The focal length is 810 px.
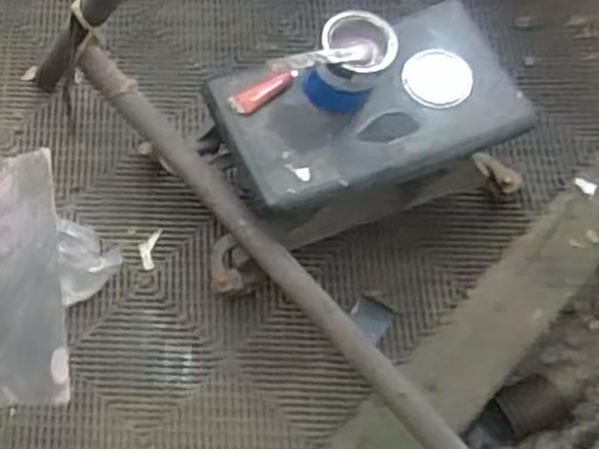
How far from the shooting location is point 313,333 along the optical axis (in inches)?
58.16

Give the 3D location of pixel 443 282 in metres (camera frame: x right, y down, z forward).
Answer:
(0.235, 0.103, 1.589)

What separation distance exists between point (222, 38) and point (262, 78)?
0.477 m

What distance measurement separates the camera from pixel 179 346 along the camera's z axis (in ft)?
4.714

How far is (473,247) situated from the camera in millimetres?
1623

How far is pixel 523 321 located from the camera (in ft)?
5.265

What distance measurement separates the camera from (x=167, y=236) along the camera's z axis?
4.870 feet

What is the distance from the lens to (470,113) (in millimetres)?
1348

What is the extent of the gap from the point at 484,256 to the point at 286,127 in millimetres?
529

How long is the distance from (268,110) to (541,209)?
64.5 centimetres

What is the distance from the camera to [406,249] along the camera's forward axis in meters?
1.593

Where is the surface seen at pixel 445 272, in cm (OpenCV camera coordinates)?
(24.0, 8.5, 159.7)

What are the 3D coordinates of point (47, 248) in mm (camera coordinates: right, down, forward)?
(-146, 15, 451)

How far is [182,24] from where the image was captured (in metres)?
1.678

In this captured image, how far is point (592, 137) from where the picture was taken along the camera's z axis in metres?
1.767
